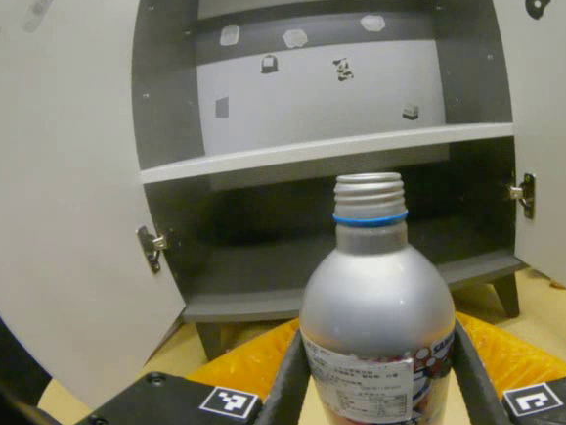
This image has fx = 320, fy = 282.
Query: Give me the difference in range between point x=212, y=262 and point x=347, y=203, the first being farther.
A) 19cm
B) 82cm
C) 39cm
Result: C) 39cm
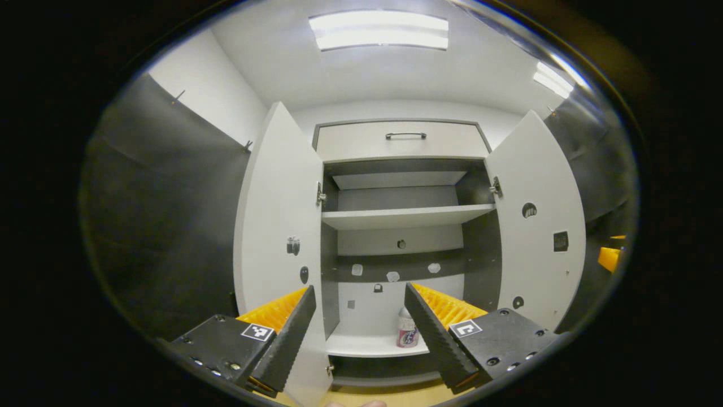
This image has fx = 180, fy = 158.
Query: Give me the difference in range between the silver bottle located at x=406, y=332 and point x=261, y=328, the first being farther.
A) 10cm
B) 19cm
C) 34cm
Result: C) 34cm
